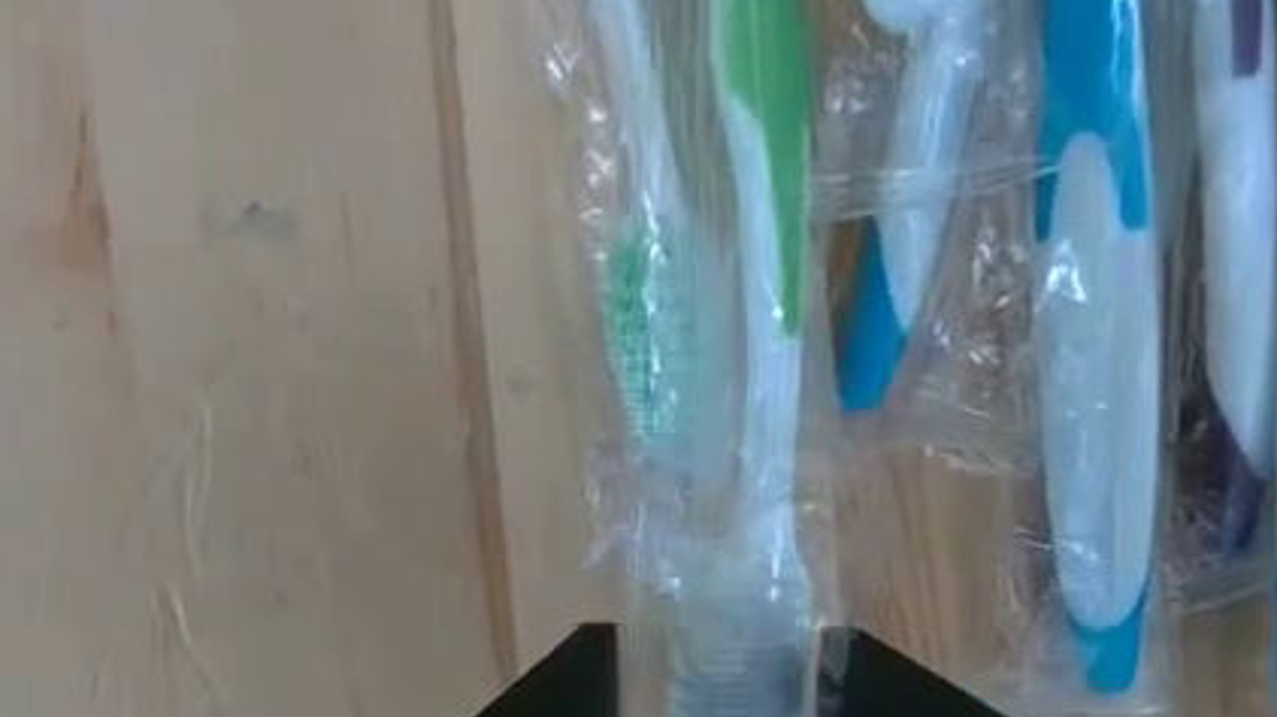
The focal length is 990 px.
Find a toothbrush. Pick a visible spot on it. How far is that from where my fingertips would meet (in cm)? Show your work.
Where the fingertips would meet: at (722, 663), depth ~ 10.9 cm
Toothbrush: at (1099, 267), depth ~ 11.4 cm
Ahead = object depth - fingertip depth = 11.4 - 10.9 = 0.5 cm
Right of the fingertips ~ 4.5 cm
Down from the fingertips ~ -4.5 cm
Straight-line distance = sqrt(ahead**2 + right**2 + down**2) = sqrt(0.5**2 + 4.5**2 + (-4.5)**2) = 6.4 cm
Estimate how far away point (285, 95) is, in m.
0.117
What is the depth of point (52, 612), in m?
0.121
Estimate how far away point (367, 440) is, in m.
0.122
